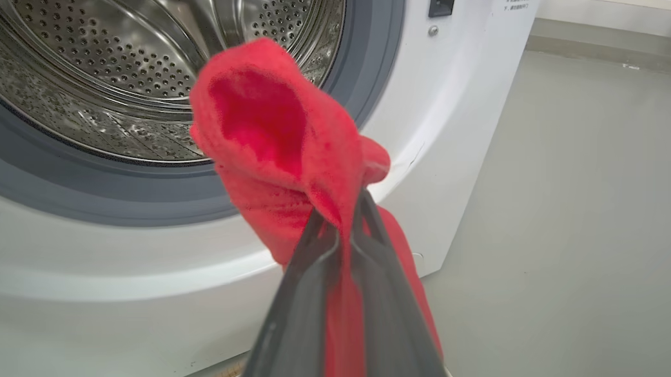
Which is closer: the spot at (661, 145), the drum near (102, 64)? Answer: the drum near (102, 64)
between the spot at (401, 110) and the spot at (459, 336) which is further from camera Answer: the spot at (459, 336)
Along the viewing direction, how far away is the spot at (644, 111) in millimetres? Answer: 966 millimetres
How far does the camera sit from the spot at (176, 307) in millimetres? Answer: 359 millimetres
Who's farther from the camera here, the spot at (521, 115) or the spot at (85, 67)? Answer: the spot at (521, 115)
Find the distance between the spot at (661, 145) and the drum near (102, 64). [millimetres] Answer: 1366 millimetres
